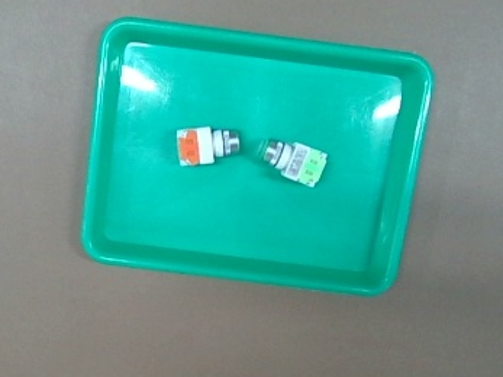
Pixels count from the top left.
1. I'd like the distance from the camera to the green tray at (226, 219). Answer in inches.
24.2 inches
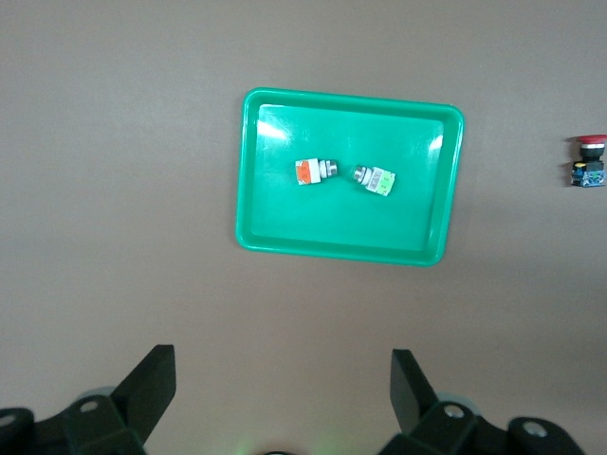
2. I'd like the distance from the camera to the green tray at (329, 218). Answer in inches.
24.1 inches
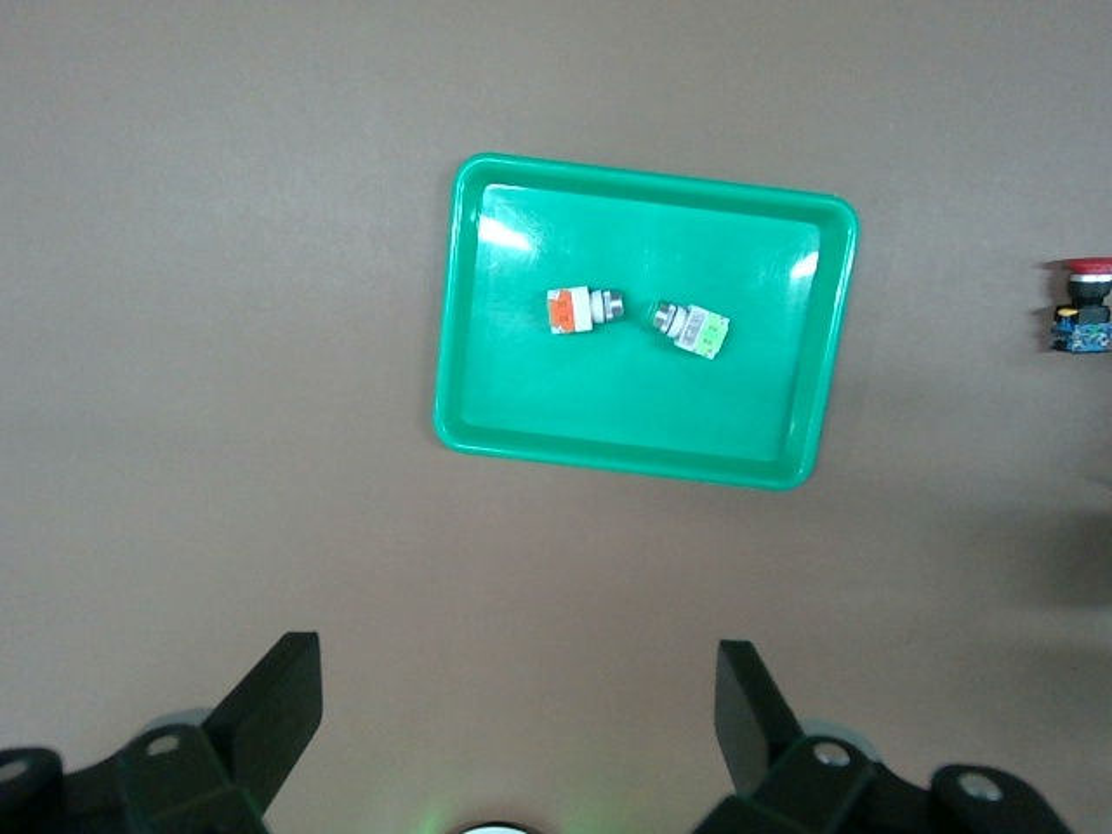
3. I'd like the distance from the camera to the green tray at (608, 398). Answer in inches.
24.1 inches
